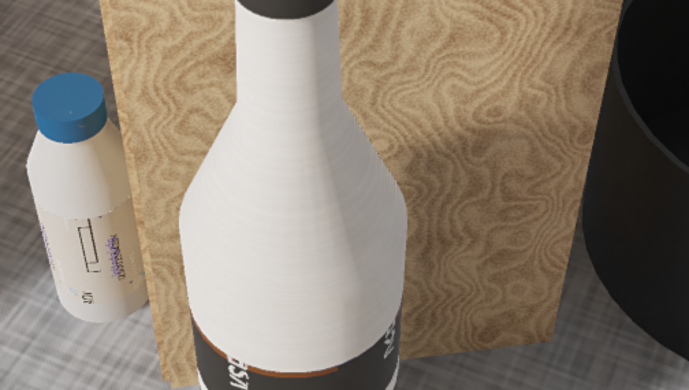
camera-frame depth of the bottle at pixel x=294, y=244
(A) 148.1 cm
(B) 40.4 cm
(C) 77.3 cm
B
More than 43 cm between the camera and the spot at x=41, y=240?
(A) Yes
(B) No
A
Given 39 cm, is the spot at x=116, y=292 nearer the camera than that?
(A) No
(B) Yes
A
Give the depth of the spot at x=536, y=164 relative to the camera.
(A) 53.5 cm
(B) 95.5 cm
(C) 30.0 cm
A
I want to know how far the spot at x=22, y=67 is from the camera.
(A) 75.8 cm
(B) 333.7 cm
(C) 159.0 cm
A
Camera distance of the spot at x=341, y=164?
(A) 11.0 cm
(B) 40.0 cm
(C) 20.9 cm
B
